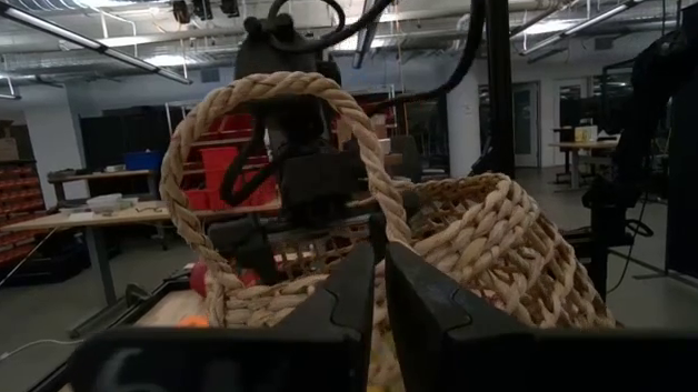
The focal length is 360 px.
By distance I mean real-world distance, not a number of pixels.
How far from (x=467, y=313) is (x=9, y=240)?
446.6cm

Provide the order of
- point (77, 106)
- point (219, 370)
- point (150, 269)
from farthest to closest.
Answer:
point (77, 106), point (150, 269), point (219, 370)

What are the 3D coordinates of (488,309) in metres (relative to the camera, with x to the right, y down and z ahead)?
(0.026, 0.021, 0.065)

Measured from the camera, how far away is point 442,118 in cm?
454.1

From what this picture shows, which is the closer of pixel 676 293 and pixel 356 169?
pixel 356 169

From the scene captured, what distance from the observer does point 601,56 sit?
466.6 centimetres

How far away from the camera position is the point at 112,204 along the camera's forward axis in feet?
8.069

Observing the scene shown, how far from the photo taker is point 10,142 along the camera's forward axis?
360.7cm

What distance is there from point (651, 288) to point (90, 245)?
3.793m

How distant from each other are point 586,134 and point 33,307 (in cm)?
574.2

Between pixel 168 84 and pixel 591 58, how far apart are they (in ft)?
18.082

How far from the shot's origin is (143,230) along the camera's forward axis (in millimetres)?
4299

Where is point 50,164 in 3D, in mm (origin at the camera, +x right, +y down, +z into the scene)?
(-3751, -390, 4504)

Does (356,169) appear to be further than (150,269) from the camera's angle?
No

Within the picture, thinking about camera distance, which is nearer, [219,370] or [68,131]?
[219,370]

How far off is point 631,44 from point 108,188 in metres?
6.652

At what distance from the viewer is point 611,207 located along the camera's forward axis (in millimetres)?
801

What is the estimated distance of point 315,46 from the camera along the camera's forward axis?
0.901ft

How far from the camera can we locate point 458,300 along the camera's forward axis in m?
0.068

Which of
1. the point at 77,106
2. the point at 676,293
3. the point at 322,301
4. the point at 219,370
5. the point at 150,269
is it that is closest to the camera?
the point at 219,370

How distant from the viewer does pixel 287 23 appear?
276 mm

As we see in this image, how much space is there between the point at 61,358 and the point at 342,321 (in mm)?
2779

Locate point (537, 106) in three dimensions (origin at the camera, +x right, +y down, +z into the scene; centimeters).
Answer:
(252.6, -120.6, 478.9)
